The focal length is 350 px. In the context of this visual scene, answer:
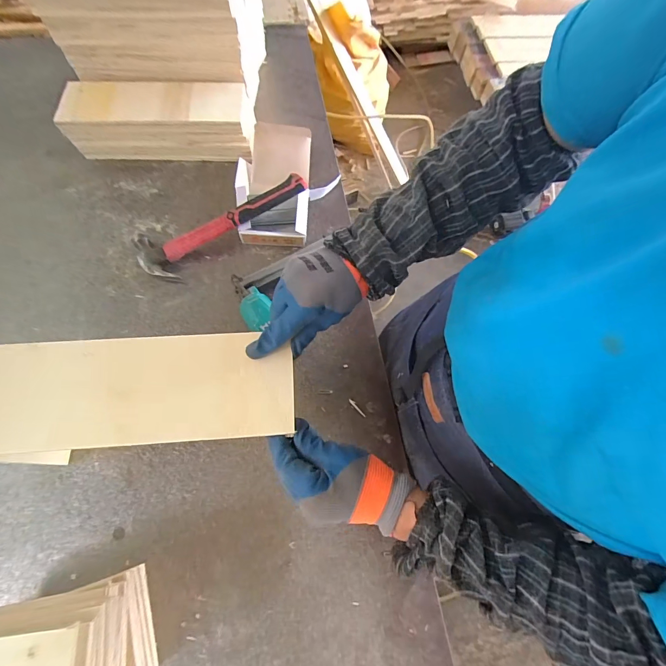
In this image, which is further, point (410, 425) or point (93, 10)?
point (93, 10)

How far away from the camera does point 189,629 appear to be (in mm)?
448

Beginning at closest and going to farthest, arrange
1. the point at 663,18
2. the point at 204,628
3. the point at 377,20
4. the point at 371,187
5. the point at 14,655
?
1. the point at 663,18
2. the point at 14,655
3. the point at 204,628
4. the point at 371,187
5. the point at 377,20

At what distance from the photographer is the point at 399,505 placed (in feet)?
1.114

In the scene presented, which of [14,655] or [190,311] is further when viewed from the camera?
[190,311]

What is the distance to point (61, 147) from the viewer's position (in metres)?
0.758

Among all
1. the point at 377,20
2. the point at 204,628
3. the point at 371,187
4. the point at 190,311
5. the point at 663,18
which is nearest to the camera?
the point at 663,18

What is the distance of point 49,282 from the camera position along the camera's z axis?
639 mm

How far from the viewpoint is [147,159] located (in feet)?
2.447

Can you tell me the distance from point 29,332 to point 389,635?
71.8cm

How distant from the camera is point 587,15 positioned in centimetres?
27.3

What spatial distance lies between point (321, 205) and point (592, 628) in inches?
27.64

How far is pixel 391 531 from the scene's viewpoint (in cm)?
34.8

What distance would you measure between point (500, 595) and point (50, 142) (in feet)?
3.571

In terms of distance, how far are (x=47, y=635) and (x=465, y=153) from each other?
1.929 ft

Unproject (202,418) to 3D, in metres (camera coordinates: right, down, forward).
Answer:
(-0.137, 0.089, 0.367)

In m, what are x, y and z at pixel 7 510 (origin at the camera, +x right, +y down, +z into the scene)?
(-0.460, 0.250, 0.496)

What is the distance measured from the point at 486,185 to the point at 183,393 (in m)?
0.384

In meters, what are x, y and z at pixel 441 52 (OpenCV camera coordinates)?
(0.639, -1.654, 2.075)

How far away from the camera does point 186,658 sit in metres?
0.436

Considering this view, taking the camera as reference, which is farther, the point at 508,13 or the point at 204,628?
the point at 508,13

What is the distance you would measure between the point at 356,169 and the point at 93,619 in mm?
1831

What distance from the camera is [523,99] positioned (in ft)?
1.088
